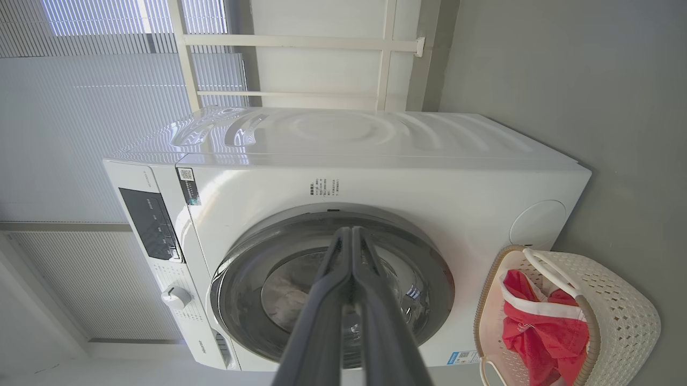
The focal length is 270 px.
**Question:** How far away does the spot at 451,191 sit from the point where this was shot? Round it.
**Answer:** Approximately 40 centimeters

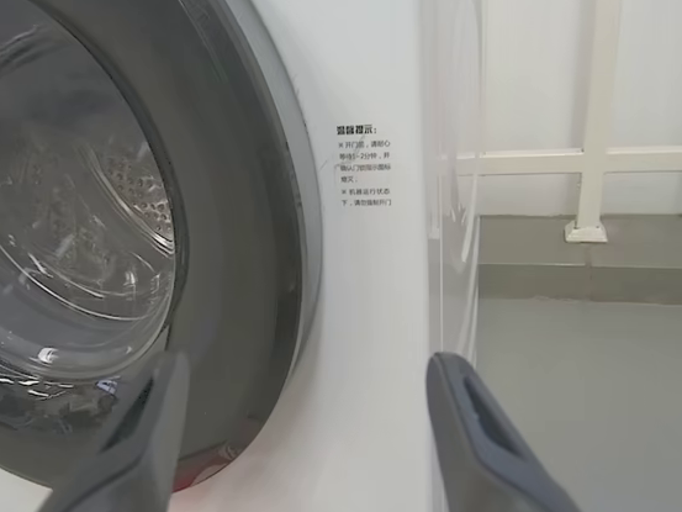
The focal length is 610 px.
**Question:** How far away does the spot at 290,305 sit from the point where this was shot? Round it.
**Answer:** Approximately 33 centimeters

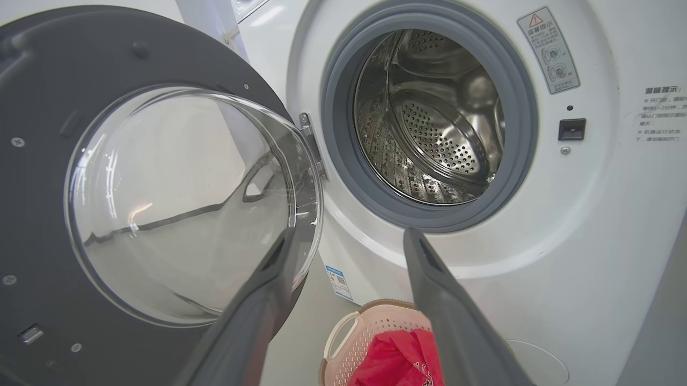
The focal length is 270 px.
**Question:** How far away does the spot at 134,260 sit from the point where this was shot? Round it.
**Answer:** Approximately 23 centimeters

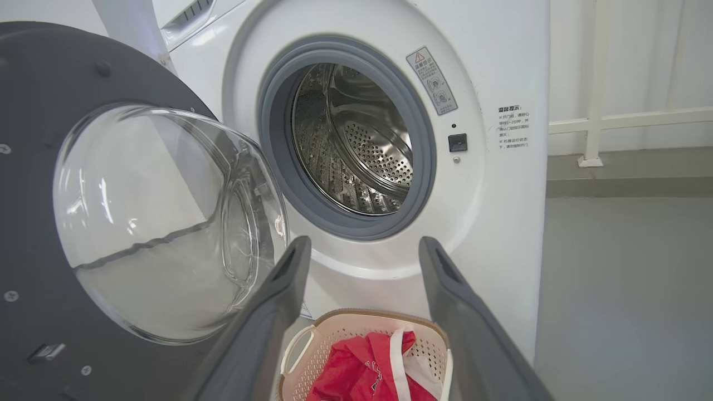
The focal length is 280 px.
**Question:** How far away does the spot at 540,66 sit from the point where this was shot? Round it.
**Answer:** Approximately 25 centimeters

